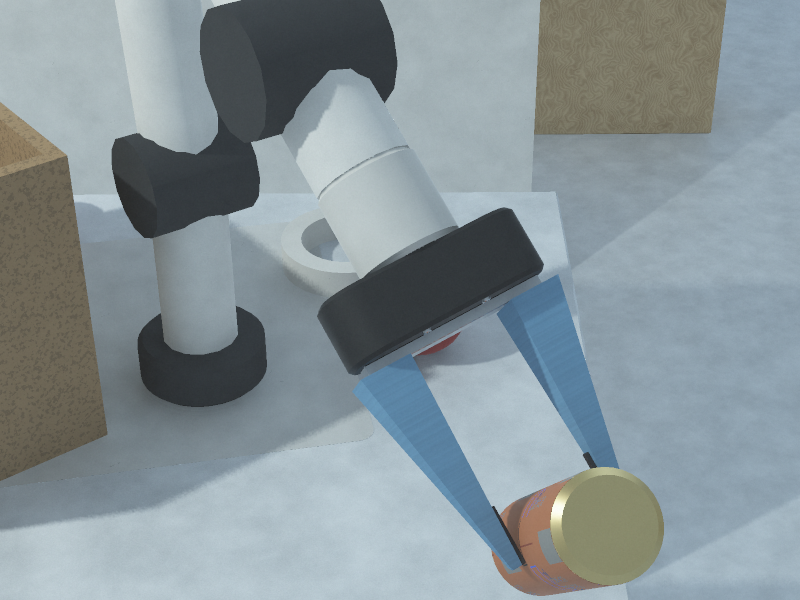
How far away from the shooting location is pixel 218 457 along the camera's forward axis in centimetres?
103.1

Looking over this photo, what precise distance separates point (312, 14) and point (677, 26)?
2.700 meters

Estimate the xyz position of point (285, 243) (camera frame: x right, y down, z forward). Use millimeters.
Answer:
(-93, -46, 1221)

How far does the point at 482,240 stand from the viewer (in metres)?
0.740

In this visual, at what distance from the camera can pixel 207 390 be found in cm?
106.7

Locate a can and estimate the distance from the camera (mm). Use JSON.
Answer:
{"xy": [583, 533], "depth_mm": 672}

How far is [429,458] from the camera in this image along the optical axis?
726 mm

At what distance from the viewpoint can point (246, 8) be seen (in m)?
0.740

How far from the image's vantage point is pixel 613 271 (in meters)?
2.977

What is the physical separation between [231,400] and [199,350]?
0.044 meters

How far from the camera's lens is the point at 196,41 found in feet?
3.169

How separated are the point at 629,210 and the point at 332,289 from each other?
2.065 meters

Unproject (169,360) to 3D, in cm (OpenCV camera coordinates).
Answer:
(-16.3, 4.3, 106.7)

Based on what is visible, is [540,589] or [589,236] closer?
[540,589]

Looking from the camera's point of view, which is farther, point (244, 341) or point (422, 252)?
point (244, 341)

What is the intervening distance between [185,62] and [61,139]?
77.3cm

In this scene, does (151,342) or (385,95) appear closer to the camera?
(385,95)

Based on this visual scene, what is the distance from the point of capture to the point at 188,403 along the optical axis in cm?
107.3
